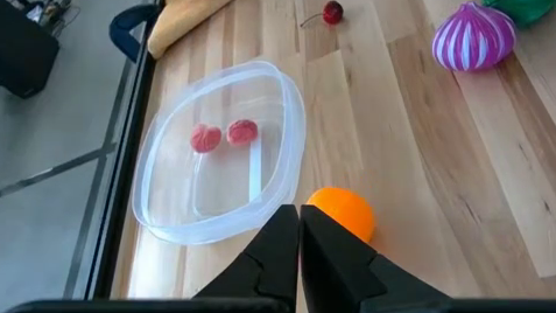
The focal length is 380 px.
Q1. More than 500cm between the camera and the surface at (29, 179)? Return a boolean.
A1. False

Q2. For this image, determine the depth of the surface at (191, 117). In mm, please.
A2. 439

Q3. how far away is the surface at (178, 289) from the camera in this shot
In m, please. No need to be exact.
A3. 0.33

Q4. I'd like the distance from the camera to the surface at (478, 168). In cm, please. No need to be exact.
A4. 26

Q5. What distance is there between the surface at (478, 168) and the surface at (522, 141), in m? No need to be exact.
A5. 0.03

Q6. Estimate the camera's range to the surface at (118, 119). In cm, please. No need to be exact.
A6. 228

